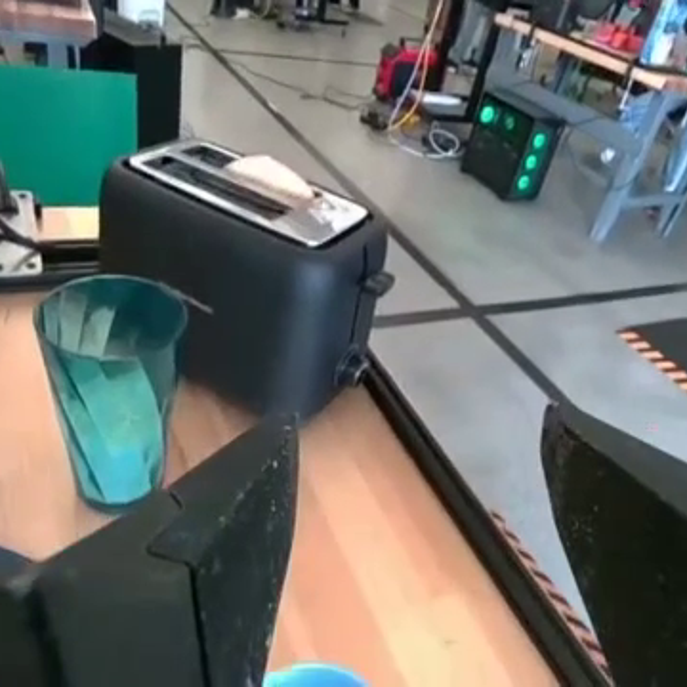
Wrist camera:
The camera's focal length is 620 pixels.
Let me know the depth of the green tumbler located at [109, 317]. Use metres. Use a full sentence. The green tumbler located at [109, 317] sits 0.420 m from the camera.
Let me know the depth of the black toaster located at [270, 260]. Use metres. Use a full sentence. The black toaster located at [270, 260] sits 0.459 m from the camera.
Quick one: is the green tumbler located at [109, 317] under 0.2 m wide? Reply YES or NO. YES.
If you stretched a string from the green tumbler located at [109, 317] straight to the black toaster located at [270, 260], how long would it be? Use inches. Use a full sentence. The estimated distance from the black toaster located at [270, 260] to the green tumbler located at [109, 317] is 4.7 in.
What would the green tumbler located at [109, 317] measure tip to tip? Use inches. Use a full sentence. Measured end to end, the green tumbler located at [109, 317] is approximately 6.4 in.
